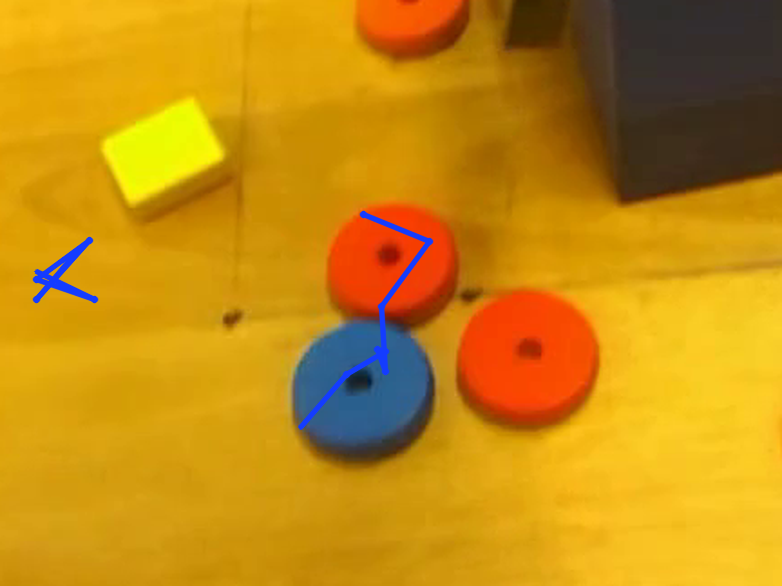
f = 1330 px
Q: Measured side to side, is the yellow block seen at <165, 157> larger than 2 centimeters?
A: Yes.
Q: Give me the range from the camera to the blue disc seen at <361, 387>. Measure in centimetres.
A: 35.5
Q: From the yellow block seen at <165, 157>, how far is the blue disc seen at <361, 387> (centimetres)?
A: 9.9
